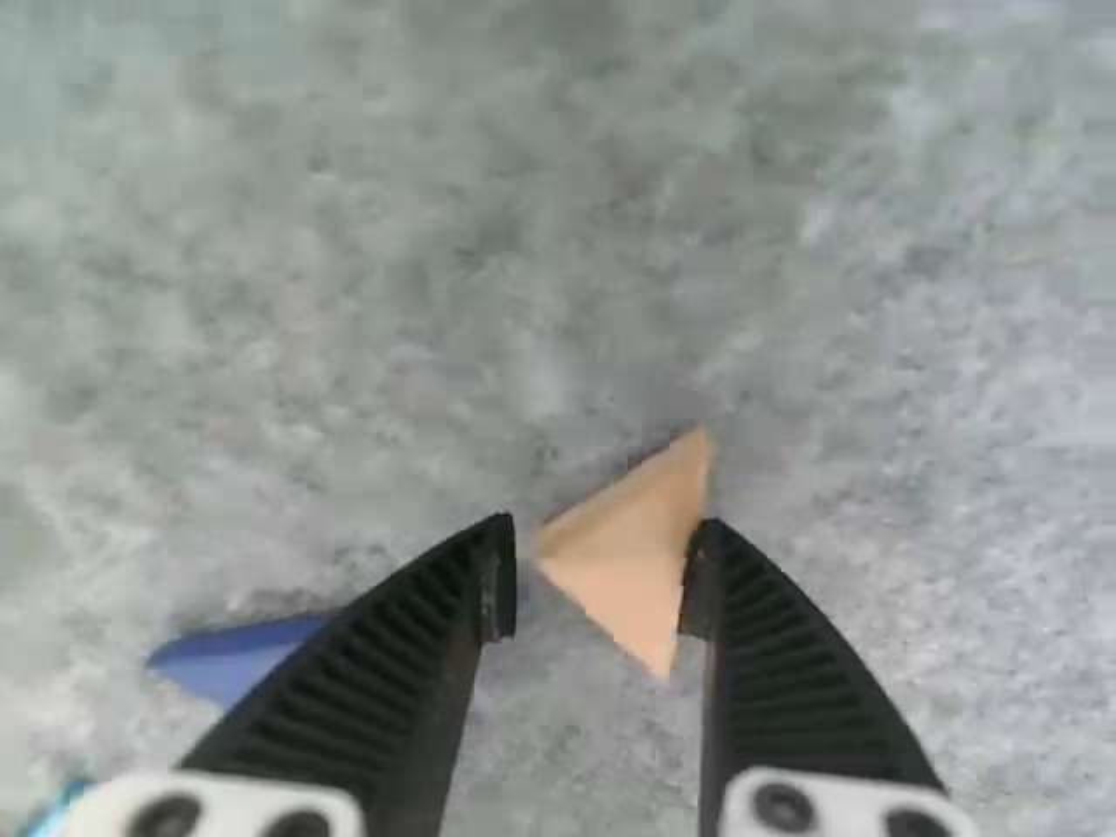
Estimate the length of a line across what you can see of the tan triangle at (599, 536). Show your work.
Physical size ≈ 2.3 cm
Edges: (545, 525), (685, 554)
Apparent size = √((685 − 545)² + (554 − 525)²) = 143 px
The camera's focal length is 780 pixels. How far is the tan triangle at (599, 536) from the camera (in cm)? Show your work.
Distance = focal length × physical size ÷ apparent size = 780 × 2.3 ÷ 143 = 12.5 cm
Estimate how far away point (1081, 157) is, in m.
0.107
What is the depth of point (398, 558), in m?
0.138
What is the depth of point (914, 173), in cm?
10.9
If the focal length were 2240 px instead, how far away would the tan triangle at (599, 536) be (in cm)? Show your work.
Distance = focal length × physical size ÷ apparent size = 2240 × 2.3 ÷ 143 = 36.0 cm
